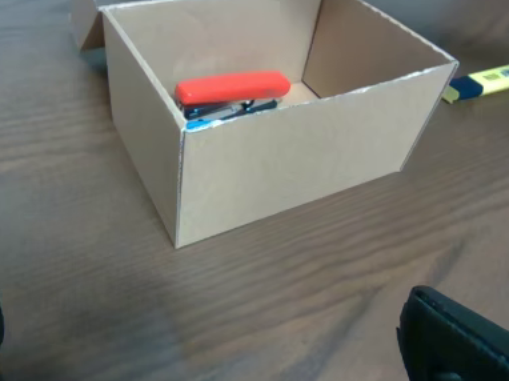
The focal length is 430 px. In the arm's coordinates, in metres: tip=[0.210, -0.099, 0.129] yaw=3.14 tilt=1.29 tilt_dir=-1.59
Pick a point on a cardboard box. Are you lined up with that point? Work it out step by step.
Cardboard box: pixel (235, 171)
Going straight down, the gripper lands: below the picture
Gap right in the picture ≈ 0.027 m
Gap up in the picture ≈ 0.125 m
Picture right, in the arm's axes = (cos(yaw), sin(yaw)) = (cos(3.14), sin(3.14)) = (-1.000, 0.002)
Picture up, in the arm's axes = (-sin(yaw), cos(yaw)) = (-0.002, -1.000)
Move = gap right · picture right + gap up · picture up = 0.027 · (-1.000, 0.002) + 0.125 · (-0.002, -1.000) = (-0.027, -0.125) m
Goal = tip + move = (0.210, -0.099) + (-0.027, -0.125) = (0.183, -0.224) m
Length of the move = √((-0.027)² + (-0.125)²) = 0.128 m
Lined up (within 0.02 m)? 0.128 ≥ 0.02, so no
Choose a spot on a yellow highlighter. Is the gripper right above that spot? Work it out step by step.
Yellow highlighter: pixel (489, 81)
Going straight down, the gripper lands: below the picture
Gap right in the picture ≈ 0.291 m
Gap up in the picture ≈ 0.309 m
Picture right, in the arm's axes = (cos(yaw), sin(yaw)) = (cos(3.14), sin(3.14)) = (-1.000, 0.002)
Picture up, in the arm's axes = (-sin(yaw), cos(yaw)) = (-0.002, -1.000)
Move = gap right · picture right + gap up · picture up = 0.291 · (-1.000, 0.002) + 0.309 · (-0.002, -1.000) = (-0.292, -0.308) m
Goal = tip + move = (0.210, -0.099) + (-0.292, -0.308) = (-0.082, -0.407) m
Length of the move = √((-0.292)² + (-0.308)²) = 0.424 m
Lined up (within 0.02 m)? 0.424 ≥ 0.02, so no
